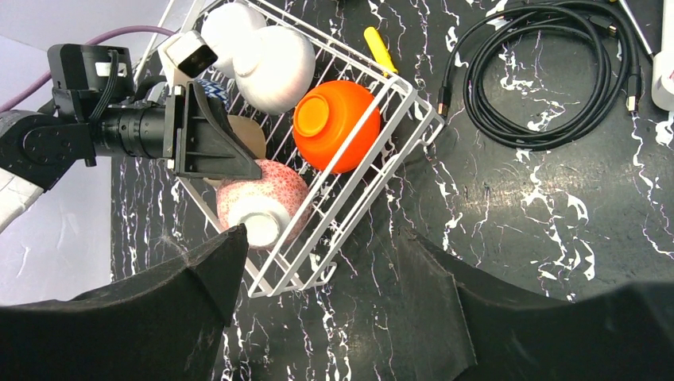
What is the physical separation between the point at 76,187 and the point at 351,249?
70.1 centimetres

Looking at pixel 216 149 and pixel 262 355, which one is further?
pixel 262 355

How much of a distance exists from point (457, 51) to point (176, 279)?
0.41 meters

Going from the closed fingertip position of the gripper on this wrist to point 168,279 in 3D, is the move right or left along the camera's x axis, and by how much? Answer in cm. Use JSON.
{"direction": "left", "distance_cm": 3.5}

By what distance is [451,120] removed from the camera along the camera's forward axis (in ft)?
1.29

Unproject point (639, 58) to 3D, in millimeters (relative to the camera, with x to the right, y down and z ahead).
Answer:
(269, -121, 304)

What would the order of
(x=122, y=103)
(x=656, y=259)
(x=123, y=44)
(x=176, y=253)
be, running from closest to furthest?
(x=656, y=259)
(x=122, y=103)
(x=176, y=253)
(x=123, y=44)

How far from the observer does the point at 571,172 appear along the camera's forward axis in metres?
0.33

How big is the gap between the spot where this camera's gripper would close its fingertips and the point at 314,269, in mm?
336

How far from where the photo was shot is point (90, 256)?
770 millimetres

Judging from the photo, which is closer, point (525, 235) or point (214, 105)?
point (525, 235)

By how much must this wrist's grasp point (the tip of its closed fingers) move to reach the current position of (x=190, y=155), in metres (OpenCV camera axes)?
(-0.144, -0.057, 0.206)

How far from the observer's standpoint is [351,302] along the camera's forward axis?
437 mm

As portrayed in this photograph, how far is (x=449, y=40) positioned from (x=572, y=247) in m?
0.26

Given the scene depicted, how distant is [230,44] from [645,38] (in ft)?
1.55

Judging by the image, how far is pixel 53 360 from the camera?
52mm

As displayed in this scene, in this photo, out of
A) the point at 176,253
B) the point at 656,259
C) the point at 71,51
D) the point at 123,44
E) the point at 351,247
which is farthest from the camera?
the point at 123,44

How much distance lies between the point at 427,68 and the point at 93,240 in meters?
0.81

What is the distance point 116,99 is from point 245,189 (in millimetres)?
166

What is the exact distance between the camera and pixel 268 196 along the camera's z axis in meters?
0.38

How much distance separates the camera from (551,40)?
34.7 cm

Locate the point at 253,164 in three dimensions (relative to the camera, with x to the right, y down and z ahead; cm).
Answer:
(-8.9, -3.1, 36.7)

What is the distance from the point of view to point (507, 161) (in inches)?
14.05

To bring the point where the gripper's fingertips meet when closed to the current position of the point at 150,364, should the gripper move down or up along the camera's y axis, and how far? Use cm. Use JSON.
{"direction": "down", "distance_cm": 1.8}

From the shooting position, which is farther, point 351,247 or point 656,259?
point 351,247

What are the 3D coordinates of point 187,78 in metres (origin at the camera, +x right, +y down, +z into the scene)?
(-0.161, -0.124, 0.367)

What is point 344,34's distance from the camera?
49.1 centimetres
